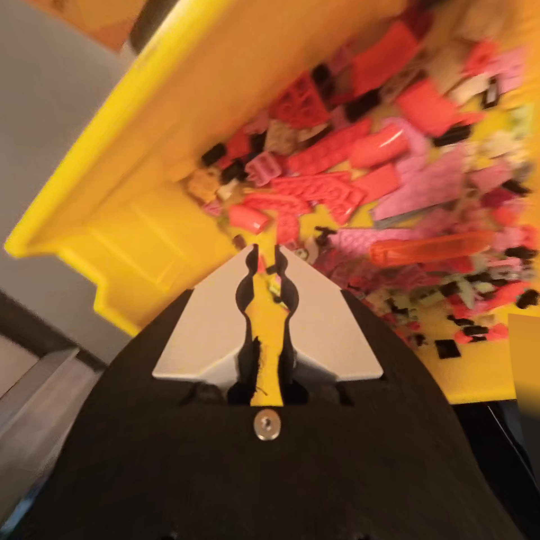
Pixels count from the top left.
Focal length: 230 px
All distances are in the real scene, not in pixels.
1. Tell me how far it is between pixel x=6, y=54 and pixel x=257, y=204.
16.5 centimetres.
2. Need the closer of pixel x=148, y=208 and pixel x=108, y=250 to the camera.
Pixel x=108, y=250.
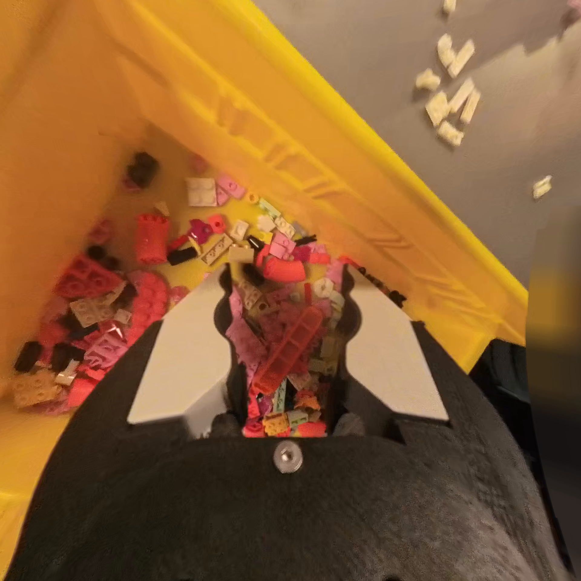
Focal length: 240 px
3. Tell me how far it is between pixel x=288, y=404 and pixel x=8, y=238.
18.8 centimetres.
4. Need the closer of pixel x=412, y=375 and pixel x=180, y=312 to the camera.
Pixel x=412, y=375.
